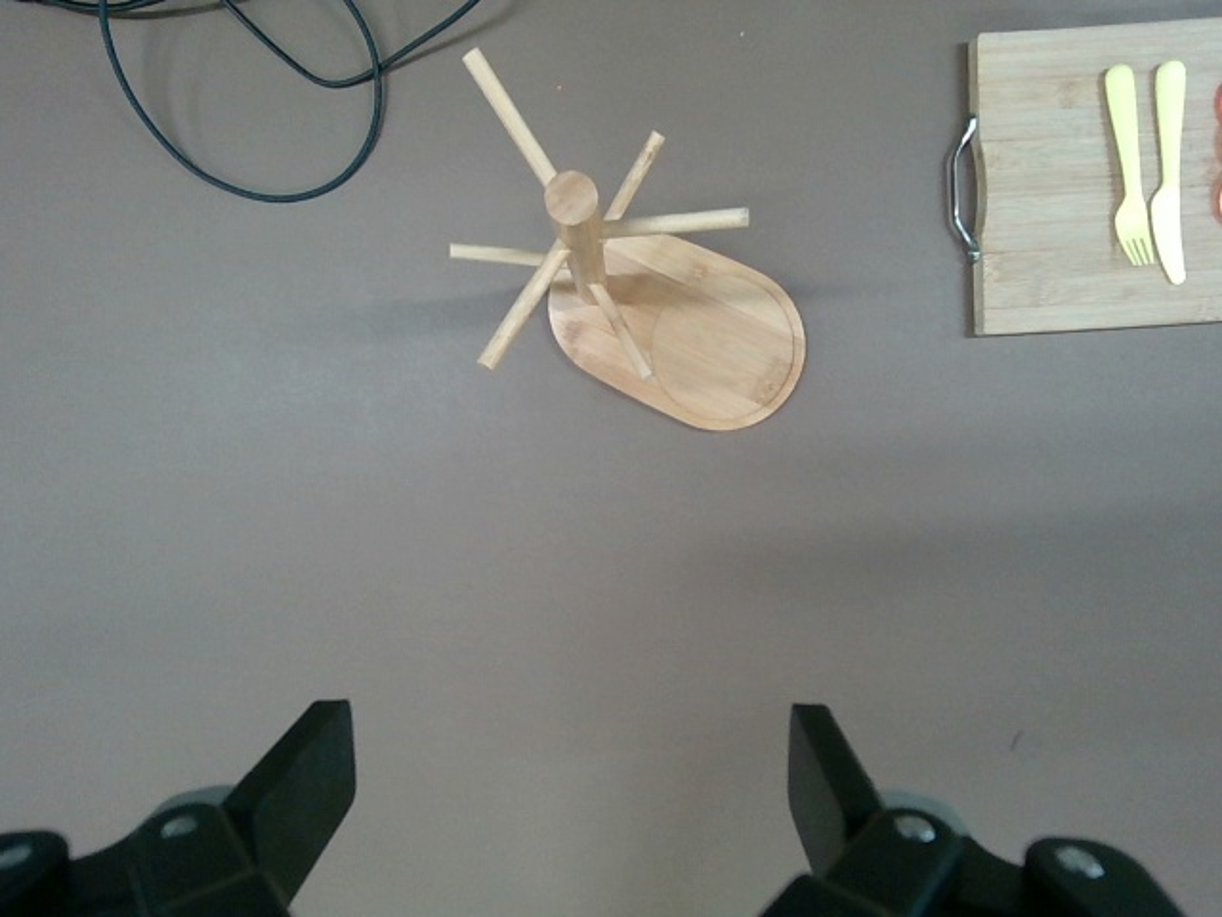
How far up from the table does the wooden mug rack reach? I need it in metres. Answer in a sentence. I'd say 0.287 m.
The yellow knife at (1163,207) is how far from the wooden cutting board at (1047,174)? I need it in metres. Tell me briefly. 0.097 m
